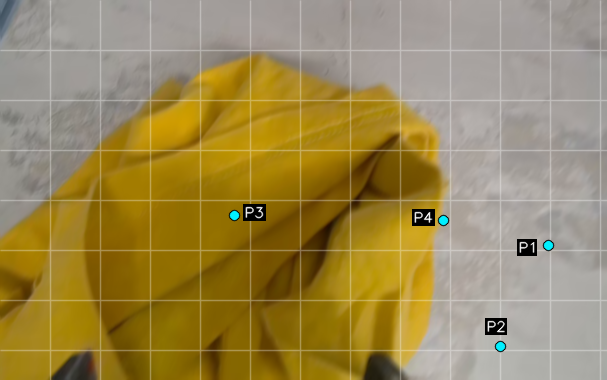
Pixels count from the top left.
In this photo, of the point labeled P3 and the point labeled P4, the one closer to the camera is the point labeled P3.
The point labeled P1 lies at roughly 23.9 cm from the camera.
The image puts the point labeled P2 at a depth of 22.0 cm.
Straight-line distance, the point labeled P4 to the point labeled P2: 6.3 cm.
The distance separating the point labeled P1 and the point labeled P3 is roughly 18.3 cm.
